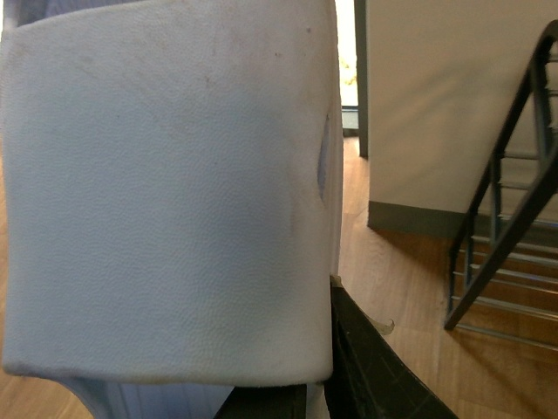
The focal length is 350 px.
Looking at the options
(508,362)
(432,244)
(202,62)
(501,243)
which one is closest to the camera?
(202,62)

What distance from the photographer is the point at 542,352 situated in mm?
605

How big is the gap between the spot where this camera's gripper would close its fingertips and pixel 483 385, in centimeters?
65.4

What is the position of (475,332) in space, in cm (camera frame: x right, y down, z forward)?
(36.8, 22.0, 64.5)

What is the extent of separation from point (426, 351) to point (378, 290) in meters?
0.144

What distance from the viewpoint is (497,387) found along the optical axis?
585 millimetres

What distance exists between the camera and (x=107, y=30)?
0.061 m

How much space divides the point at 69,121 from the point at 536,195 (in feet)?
1.276

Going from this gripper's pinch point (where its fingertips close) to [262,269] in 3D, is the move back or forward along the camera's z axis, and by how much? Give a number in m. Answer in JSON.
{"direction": "back", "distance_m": 0.039}

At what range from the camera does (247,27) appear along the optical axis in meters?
0.062

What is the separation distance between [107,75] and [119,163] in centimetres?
1.6

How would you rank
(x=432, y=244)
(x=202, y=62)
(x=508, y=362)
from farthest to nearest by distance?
(x=432, y=244), (x=508, y=362), (x=202, y=62)

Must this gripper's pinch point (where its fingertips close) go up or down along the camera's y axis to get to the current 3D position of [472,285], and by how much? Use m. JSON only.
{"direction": "down", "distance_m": 0.071}

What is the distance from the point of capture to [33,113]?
2.56 inches

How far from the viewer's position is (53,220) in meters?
0.063

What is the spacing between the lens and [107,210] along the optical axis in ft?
0.198

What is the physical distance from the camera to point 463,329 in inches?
25.44

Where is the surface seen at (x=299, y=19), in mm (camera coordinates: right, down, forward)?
(4, -38, 68)

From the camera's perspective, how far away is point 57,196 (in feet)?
0.206

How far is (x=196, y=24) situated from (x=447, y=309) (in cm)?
72.2

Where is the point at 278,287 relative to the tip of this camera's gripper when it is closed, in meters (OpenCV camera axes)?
(-0.009, -0.008, -0.038)

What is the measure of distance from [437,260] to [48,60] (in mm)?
779

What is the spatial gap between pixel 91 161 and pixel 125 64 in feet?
0.059

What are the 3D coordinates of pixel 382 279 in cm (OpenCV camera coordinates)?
(21.9, 13.8, 73.5)

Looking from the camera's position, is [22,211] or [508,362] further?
[508,362]

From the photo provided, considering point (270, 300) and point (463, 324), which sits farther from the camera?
point (463, 324)

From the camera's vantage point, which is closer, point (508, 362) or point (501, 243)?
point (501, 243)
